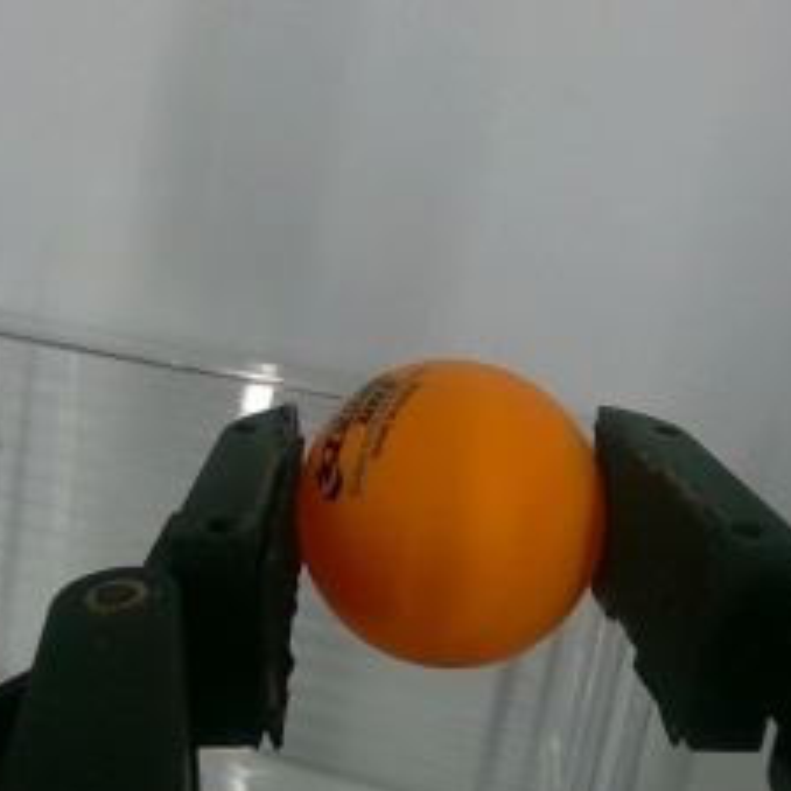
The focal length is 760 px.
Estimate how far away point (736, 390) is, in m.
0.24
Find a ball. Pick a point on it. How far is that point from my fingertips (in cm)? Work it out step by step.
Where the fingertips would meet: at (446, 470), depth ≈ 11.4 cm
Ball: at (449, 512), depth ≈ 7.5 cm
Forward = object depth − fingertip depth = 7.5 − 11.4 = -3.9 cm
Right of the fingertips ≈ -0.3 cm
Down from the fingertips ≈ 0.2 cm
Distance = √(forward² + right² + down²) = √((-3.9)² + (-0.3)² + 0.2²) = 3.9 cm
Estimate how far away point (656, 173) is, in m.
0.24
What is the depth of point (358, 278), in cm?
26.4
